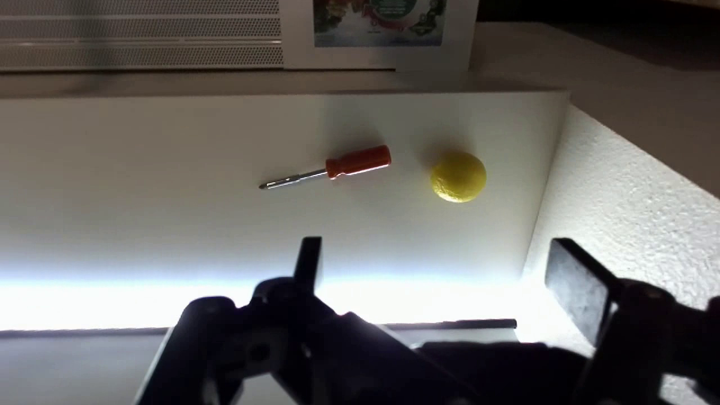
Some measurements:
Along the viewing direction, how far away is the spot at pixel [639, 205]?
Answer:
The estimated depth of the spot at pixel [639, 205] from the camera is 43.0 centimetres.
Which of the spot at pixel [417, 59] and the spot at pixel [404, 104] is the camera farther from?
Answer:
Comparing the spot at pixel [404, 104] and the spot at pixel [417, 59], the more distant object is the spot at pixel [417, 59].
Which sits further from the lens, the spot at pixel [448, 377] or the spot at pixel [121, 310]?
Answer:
For the spot at pixel [121, 310] versus the spot at pixel [448, 377], the deeper object is the spot at pixel [121, 310].
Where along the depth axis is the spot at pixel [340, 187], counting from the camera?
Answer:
The camera sees the spot at pixel [340, 187] at a depth of 58.9 centimetres.
